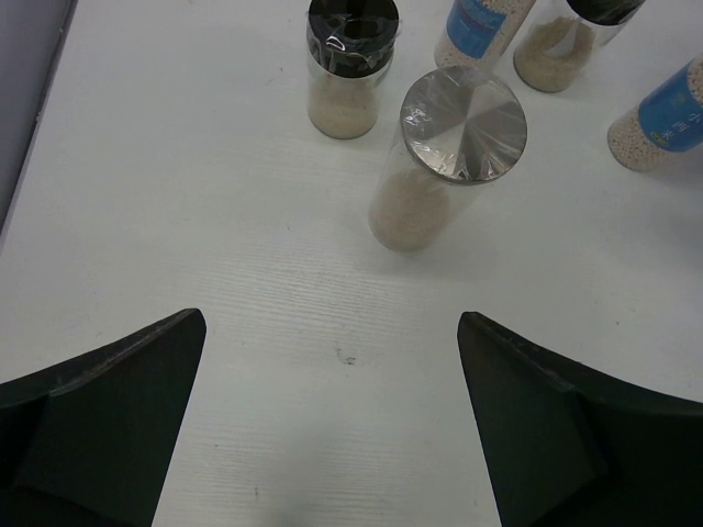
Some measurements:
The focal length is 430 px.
the pale silver-lidded jar @ 462,129 along-axis distance ahead of gripper	0.113 metres
the pale silver-lidded jar @ 462,129 horizontal offset from tool tip	Right 0.064 metres
